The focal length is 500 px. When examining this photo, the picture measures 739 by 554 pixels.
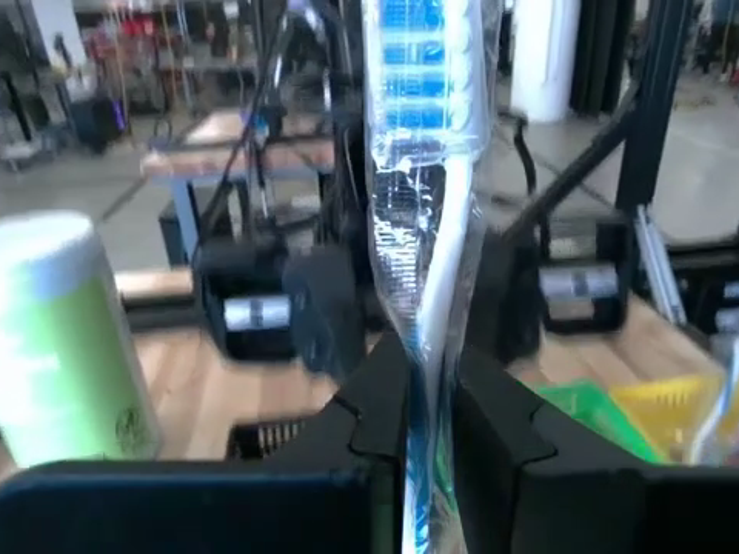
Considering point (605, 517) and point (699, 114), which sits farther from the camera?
point (699, 114)

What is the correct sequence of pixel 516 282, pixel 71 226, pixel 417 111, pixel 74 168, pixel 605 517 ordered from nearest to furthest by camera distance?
pixel 605 517
pixel 417 111
pixel 516 282
pixel 71 226
pixel 74 168

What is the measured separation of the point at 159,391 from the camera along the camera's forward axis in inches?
21.31

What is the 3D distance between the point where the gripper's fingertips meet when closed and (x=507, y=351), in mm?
110

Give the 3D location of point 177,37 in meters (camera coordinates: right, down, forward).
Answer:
(-1.754, -2.193, 4.587)

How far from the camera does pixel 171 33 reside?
4.58 metres

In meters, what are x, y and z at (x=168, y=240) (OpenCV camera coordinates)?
(-0.887, -0.159, 2.218)

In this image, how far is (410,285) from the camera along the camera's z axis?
10.3cm

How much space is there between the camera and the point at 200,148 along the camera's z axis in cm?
178.5

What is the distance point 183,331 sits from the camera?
648 mm

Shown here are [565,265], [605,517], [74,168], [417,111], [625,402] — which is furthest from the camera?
[74,168]

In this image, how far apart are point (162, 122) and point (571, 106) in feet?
13.38

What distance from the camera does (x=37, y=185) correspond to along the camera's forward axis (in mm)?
4438

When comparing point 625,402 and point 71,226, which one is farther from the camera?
point 625,402

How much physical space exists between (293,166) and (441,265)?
163.0 cm

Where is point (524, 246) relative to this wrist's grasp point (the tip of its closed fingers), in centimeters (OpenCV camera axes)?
(5.3, -3.3, 9.8)

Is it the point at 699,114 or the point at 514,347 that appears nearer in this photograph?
the point at 514,347

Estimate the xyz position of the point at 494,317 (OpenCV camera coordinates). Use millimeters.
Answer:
(50, 16, 197)

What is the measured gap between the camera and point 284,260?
0.23 metres

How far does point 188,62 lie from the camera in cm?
467.1

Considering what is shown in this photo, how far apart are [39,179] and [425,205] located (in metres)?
5.49

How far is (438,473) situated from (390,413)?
0.04 m

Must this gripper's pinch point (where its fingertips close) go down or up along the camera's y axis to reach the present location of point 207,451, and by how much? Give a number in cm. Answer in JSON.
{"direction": "down", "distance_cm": 14.0}

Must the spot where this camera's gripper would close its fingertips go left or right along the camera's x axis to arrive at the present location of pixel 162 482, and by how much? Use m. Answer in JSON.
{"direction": "left", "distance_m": 0.026}

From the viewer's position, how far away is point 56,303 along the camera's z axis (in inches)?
13.49

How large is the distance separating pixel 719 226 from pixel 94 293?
334.8cm

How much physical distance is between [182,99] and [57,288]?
16.473 feet
